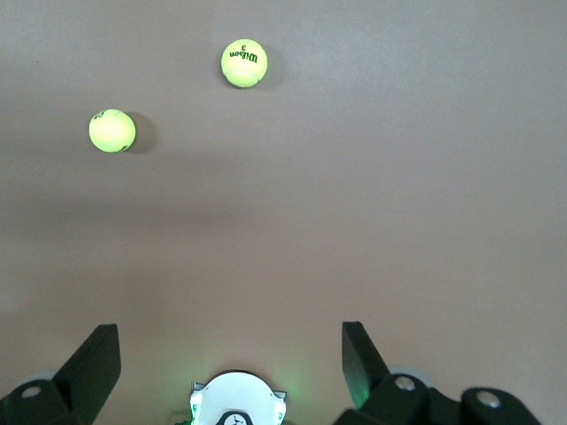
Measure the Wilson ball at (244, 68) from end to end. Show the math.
Actual span ≈ 6.7 cm
Endpoints: (244, 39), (244, 87)
Span in the image = 87 - 39 = 48 px
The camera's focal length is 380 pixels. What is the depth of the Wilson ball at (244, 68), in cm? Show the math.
Distance from the camera = focal length × actual span / span in the image = 380 × 6.7 / 48 = 53.0 cm
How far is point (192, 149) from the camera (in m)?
0.630
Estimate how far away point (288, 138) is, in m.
0.622
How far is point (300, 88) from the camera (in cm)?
60.2
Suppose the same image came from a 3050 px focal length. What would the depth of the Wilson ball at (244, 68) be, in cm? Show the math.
Distance from the camera = focal length × actual span / span in the image = 3050 × 6.7 / 48 = 425.7 cm
